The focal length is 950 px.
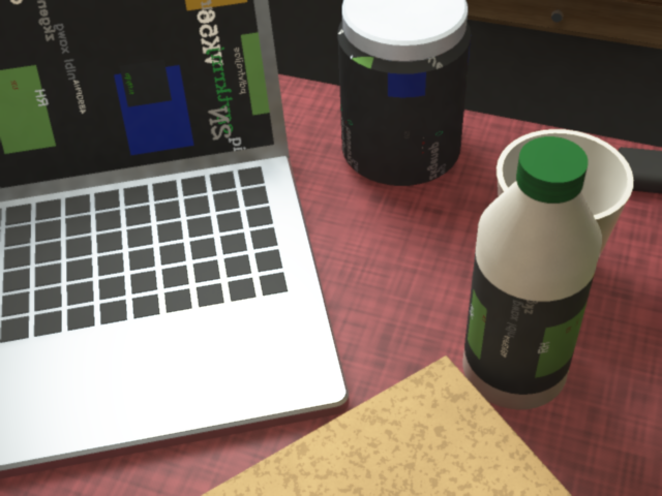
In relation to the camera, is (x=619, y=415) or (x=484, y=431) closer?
(x=484, y=431)

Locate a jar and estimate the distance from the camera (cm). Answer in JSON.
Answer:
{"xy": [402, 87], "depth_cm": 56.6}

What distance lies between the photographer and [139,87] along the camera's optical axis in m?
0.606

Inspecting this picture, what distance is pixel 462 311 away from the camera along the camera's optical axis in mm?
563

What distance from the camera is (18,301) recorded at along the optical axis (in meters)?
0.564

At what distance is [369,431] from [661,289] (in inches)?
8.25

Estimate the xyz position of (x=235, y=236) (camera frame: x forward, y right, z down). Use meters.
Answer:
(0.593, -0.060, -0.007)

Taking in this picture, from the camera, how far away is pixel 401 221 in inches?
24.16

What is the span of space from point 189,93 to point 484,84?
1.600 meters

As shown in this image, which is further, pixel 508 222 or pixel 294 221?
pixel 294 221

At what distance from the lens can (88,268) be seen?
22.80 inches

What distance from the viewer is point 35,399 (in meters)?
0.518

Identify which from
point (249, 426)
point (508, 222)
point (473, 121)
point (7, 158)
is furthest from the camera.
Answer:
point (473, 121)

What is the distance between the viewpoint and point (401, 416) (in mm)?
487

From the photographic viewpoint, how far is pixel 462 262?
0.588m

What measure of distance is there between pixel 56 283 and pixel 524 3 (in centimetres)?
184.1

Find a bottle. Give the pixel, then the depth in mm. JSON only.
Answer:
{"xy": [532, 278], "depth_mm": 435}

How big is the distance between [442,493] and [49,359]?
0.233 metres

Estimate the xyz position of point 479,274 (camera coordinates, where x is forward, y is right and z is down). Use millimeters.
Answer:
(464, 73, 13)
